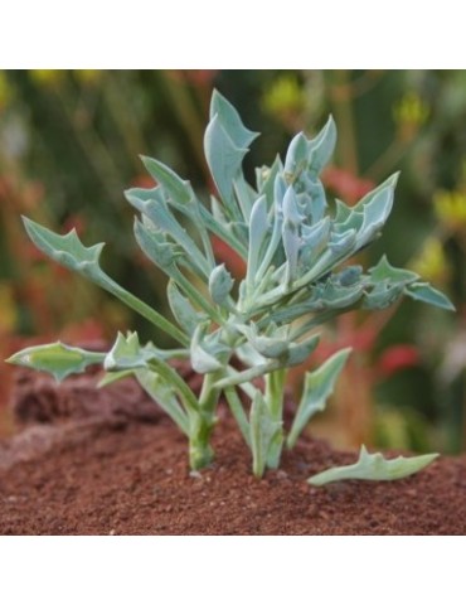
### I'm wondering how far the plant rosette located at (247, 304) is from the fleshy leaf located at (92, 270).
Looks like 60 millimetres.

### I'm wondering how far the green stem located at (275, 412) is from the upright leaf located at (316, 392).
Looks like 47 millimetres.

### Please tell me the depth of the green stem located at (275, 412) as seen from the camera.
That's 733 millimetres.

### Length of the upright leaf located at (316, 392)?
Roughly 48 millimetres at its longest.

